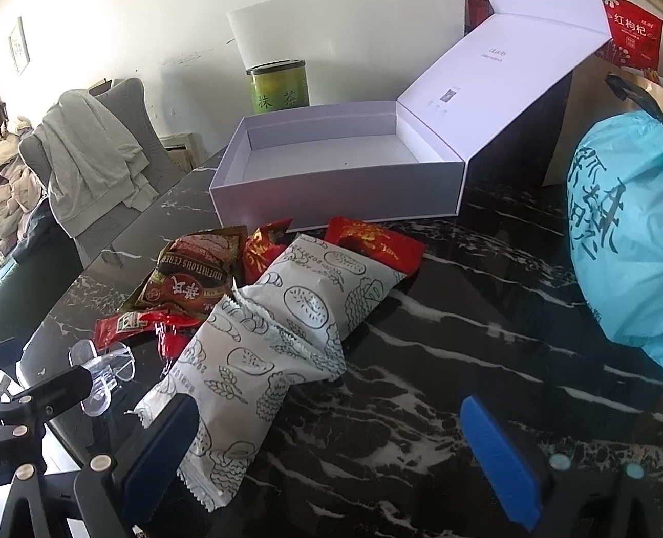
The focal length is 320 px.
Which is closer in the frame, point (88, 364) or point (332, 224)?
point (88, 364)

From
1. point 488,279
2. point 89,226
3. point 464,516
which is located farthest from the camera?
point 89,226

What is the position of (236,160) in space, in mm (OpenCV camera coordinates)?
(-110, -129, 342)

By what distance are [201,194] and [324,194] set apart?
0.194 m

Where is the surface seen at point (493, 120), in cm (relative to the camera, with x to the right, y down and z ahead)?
(14.4, -13.7, 23.3)

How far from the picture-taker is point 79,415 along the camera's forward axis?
0.540 feet

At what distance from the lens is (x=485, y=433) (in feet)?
0.265

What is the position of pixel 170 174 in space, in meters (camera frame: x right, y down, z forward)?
(-0.510, -0.315, 0.881)

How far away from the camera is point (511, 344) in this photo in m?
0.183

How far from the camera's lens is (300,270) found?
176mm

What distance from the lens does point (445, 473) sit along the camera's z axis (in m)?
0.132

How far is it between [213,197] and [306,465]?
0.215m

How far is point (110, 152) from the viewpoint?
2.313 ft

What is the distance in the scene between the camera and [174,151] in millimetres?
964

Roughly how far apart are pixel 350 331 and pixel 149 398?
0.416ft

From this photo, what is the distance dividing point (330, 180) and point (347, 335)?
13.0 centimetres

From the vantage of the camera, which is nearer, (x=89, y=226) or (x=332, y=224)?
(x=332, y=224)

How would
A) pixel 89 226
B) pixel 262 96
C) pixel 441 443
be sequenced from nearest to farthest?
pixel 441 443 → pixel 262 96 → pixel 89 226

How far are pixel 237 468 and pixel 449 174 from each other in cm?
26.9

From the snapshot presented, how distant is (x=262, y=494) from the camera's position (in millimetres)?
131

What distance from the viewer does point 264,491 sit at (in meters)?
0.133

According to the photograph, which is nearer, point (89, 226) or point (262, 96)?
point (262, 96)
